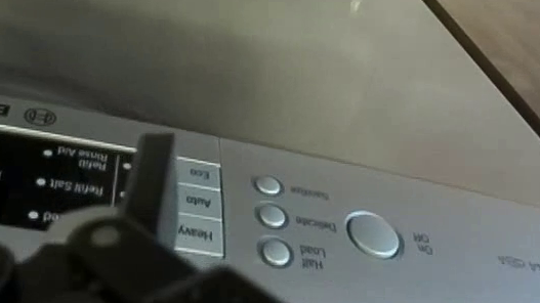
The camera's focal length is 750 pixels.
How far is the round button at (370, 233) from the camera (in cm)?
27.6
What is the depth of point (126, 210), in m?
0.126
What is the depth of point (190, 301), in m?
0.092
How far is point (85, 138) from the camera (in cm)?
28.1
